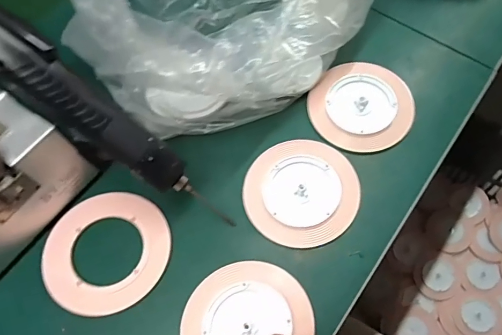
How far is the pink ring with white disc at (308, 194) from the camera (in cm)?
35.5
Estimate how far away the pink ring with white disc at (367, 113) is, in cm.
39.5
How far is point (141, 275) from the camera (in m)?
0.332
